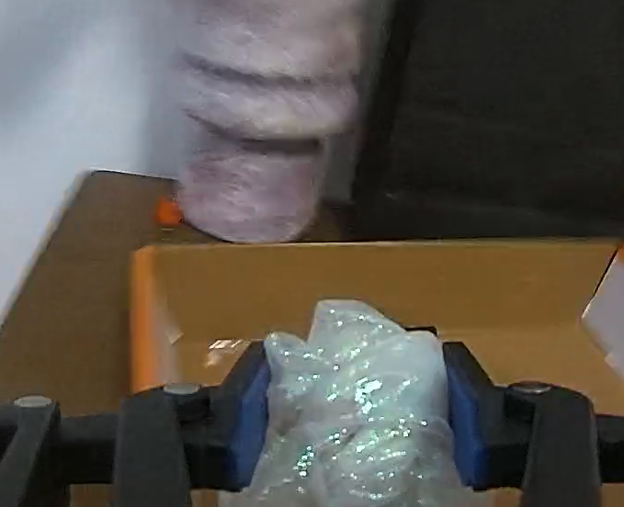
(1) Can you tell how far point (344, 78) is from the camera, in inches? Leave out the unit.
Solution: 17.6
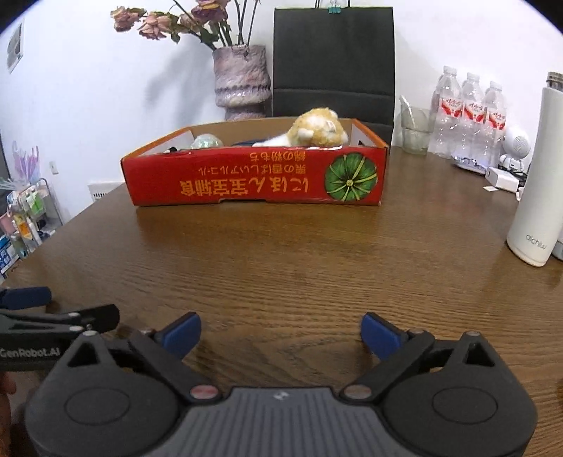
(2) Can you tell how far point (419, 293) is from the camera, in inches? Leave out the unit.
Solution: 7.0
